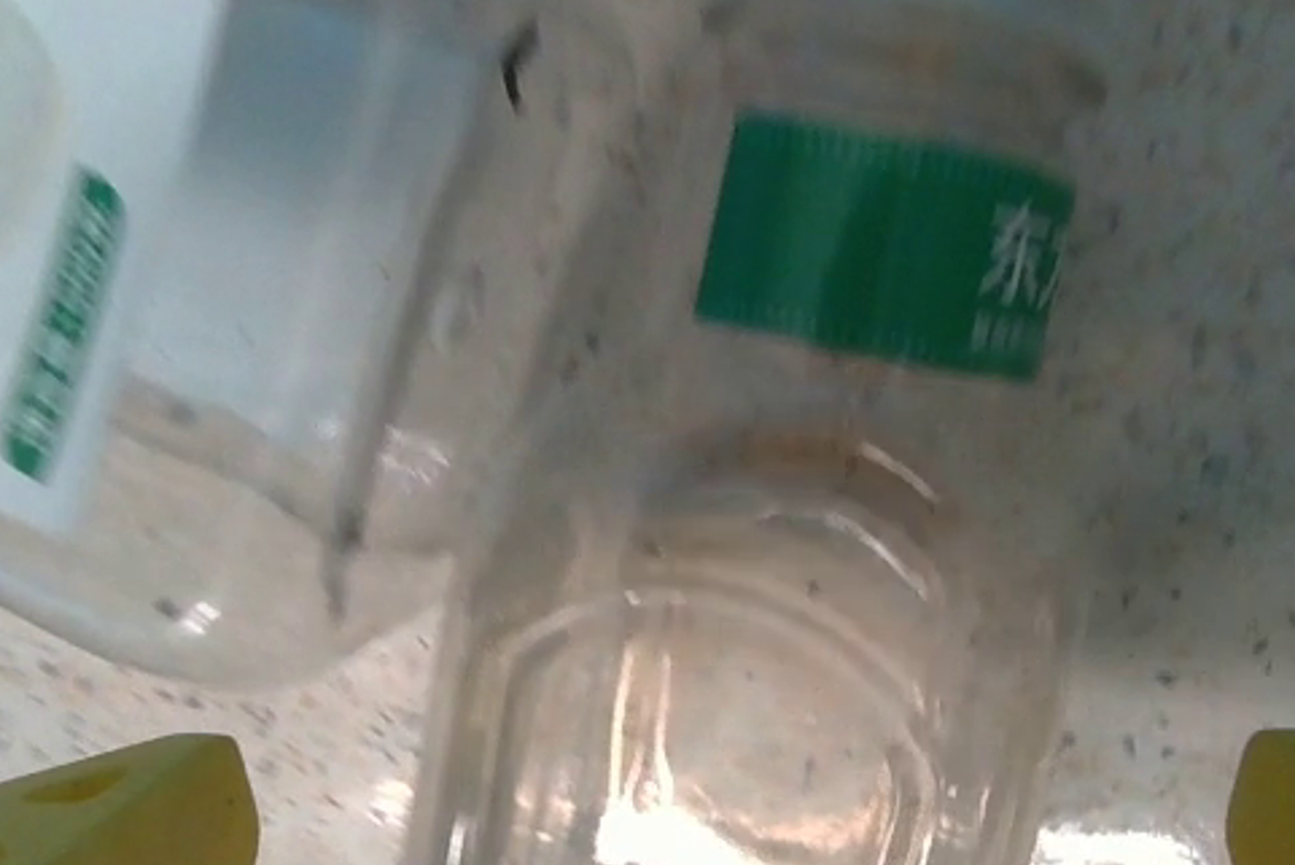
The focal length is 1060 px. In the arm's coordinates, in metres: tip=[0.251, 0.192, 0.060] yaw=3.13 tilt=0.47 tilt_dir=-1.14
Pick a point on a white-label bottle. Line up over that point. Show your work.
White-label bottle: at (20, 198)
Going straight down, the gripper lands at: (812, 644)
Gap right in the picture ≈ -0.073 m
Gap up in the picture ≈ 0.054 m
Picture right, in the arm's axes = (cos(yaw), sin(yaw)) = (cos(3.13), sin(3.13)) = (-1.000, 0.012)
Picture up, in the arm's axes = (-sin(yaw), cos(yaw)) = (-0.012, -1.000)
Move = gap right × picture right + gap up × picture up = -0.073 × (-1.000, 0.012) + 0.054 × (-0.012, -1.000) = (0.072, -0.055) m
New position = tip + move = (0.251, 0.192) + (0.072, -0.055) = (0.323, 0.137) m
Length of the move = √(0.072² + (-0.055)²) = 0.091 m
Already lined up (within 0.02 m)? 0.091 ≥ 0.02, so no
